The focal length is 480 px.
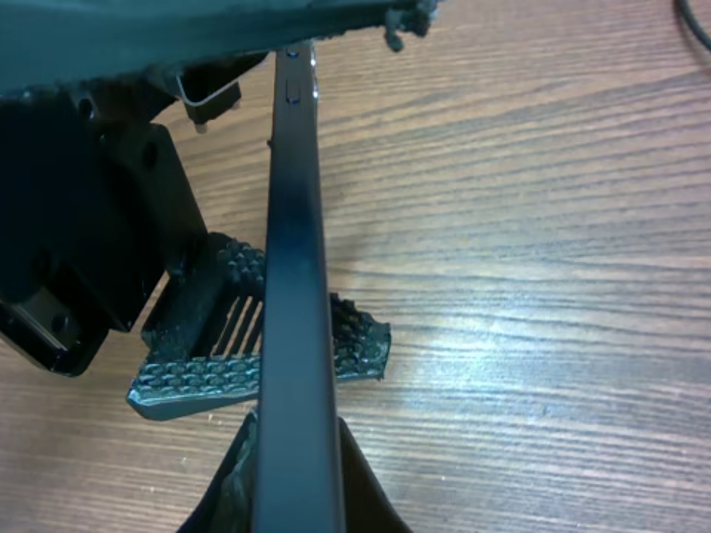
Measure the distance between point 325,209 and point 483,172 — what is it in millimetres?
100

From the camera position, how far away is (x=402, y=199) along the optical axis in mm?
302

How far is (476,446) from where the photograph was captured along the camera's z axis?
250 mm

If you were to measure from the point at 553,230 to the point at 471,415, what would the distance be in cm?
11.4

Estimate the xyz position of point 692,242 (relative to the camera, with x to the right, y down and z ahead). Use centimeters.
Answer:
(17.8, -1.3, 27.1)

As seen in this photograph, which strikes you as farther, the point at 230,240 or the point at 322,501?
the point at 230,240

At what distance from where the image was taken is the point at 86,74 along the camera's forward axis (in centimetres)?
5.6

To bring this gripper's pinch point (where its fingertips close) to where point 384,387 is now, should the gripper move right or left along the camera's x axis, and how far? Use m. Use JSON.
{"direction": "right", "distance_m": 0.025}

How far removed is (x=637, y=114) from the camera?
0.984 feet

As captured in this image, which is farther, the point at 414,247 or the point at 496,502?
the point at 414,247

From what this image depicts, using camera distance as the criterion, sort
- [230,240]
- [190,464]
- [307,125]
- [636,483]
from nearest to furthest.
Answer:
[307,125]
[230,240]
[636,483]
[190,464]

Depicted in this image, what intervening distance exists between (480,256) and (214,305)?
17.5cm

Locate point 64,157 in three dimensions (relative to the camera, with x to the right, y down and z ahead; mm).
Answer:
(-67, -25, 105)

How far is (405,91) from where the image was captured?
329 mm

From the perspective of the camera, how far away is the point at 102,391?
28.5 cm

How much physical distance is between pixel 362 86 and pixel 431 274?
14.6cm

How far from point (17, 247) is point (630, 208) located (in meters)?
0.29

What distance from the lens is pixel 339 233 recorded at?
0.986 feet

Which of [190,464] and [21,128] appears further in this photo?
[190,464]

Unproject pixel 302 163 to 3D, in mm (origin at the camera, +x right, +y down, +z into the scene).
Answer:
(-11, -22, 103)

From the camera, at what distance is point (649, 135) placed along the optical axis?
29.4cm

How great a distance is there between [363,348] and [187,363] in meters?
0.05

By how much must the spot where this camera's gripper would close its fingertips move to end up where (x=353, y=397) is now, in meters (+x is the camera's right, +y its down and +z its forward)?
(0.008, 0.038, 0.171)

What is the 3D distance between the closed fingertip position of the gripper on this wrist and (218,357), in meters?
0.06

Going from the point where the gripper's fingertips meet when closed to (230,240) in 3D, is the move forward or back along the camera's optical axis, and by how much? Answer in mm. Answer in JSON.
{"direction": "forward", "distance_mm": 76}

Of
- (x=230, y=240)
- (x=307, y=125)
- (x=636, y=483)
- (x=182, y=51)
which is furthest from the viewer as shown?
(x=636, y=483)

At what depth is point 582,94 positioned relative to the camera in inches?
12.20
